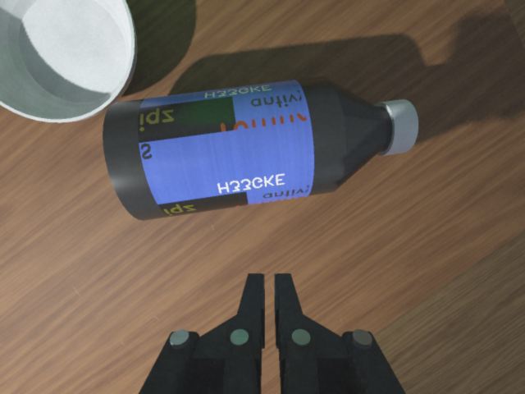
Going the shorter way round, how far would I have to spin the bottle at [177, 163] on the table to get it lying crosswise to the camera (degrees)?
Roughly 8 degrees.
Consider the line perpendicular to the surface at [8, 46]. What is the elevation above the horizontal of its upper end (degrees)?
Roughly 40 degrees.
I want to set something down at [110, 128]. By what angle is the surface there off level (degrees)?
Roughly 31 degrees.
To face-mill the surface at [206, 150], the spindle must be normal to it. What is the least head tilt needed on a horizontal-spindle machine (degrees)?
Roughly 89 degrees.
